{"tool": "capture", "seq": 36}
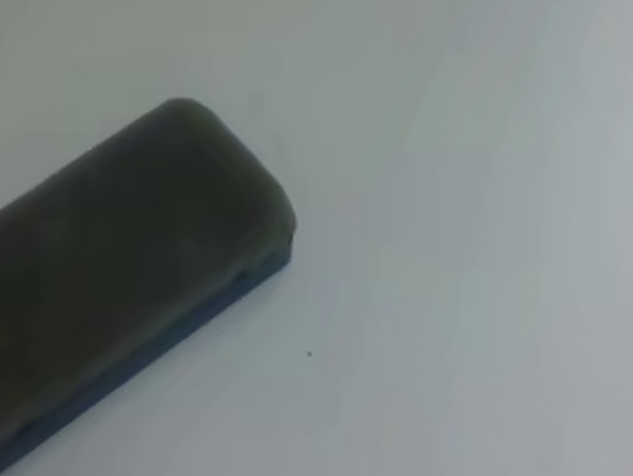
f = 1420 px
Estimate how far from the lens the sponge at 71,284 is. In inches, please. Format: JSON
{"estimate_in": 12.7}
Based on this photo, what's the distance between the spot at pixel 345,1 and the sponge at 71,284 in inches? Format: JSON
{"estimate_in": 4.6}
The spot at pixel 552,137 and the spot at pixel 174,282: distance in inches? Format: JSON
{"estimate_in": 4.3}
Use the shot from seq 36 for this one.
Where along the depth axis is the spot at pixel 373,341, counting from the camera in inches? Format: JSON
{"estimate_in": 13.4}
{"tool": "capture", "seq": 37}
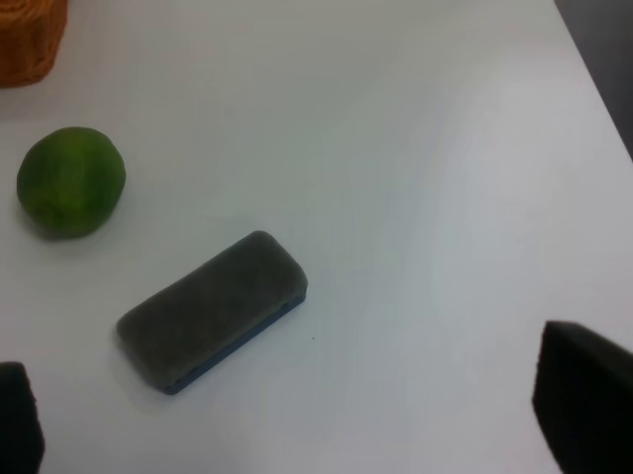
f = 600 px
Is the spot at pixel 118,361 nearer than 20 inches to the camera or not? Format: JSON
{"estimate": true}
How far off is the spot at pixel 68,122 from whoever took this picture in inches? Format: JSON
{"estimate_in": 13.8}
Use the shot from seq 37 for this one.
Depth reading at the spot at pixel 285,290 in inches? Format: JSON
{"estimate_in": 11.6}
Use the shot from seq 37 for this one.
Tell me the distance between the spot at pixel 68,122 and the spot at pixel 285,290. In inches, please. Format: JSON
{"estimate_in": 6.6}
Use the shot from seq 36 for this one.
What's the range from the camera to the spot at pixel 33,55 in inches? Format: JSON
{"estimate_in": 14.6}
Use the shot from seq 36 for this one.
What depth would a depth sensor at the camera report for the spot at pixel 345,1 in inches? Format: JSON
{"estimate_in": 15.2}
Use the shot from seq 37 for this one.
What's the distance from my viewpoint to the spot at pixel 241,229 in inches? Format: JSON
{"estimate_in": 13.1}
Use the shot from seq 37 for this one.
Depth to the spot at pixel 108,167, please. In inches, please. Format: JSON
{"estimate_in": 11.8}
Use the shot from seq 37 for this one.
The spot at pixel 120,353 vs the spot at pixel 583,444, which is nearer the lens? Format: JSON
{"estimate": "spot at pixel 583,444"}
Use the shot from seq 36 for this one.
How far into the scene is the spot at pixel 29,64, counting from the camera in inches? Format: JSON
{"estimate_in": 14.6}
